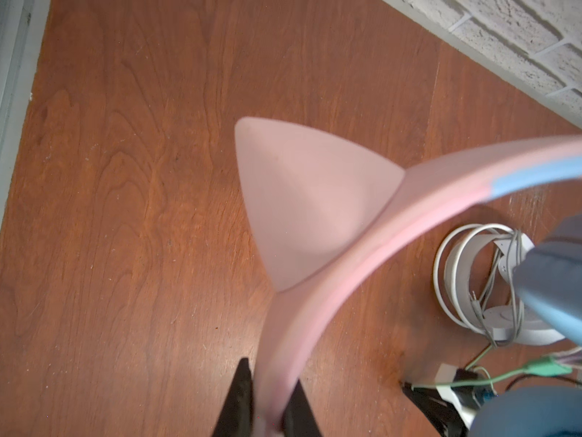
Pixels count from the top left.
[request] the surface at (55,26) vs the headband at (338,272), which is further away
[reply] The surface at (55,26)
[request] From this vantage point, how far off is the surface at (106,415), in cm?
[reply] 25.1 cm
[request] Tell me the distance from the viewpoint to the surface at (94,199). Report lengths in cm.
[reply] 24.6 cm
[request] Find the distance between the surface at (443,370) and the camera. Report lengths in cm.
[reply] 33.6 cm
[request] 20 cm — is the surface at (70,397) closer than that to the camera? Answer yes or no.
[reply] No
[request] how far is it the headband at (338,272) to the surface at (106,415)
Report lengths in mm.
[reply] 349 mm
